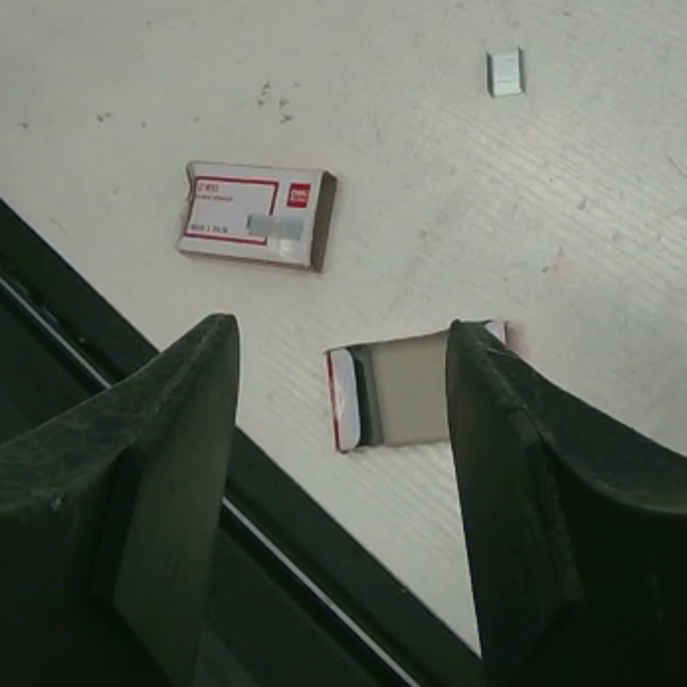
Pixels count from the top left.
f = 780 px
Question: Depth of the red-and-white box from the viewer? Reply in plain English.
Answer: It's about 31.5 cm away.

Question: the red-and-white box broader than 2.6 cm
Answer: yes

